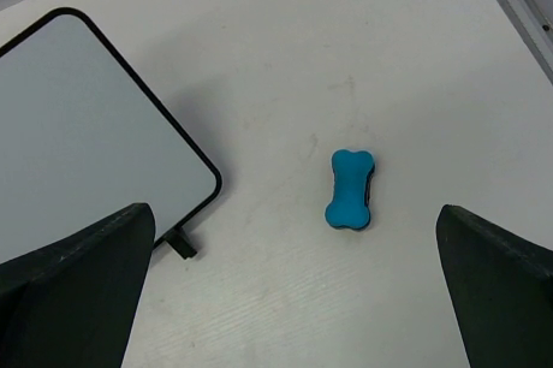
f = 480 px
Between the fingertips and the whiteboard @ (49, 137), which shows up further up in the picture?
the whiteboard @ (49, 137)
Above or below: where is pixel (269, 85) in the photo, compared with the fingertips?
above
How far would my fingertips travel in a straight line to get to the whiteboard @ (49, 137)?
32.3 cm
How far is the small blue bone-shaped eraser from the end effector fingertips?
28.6 cm
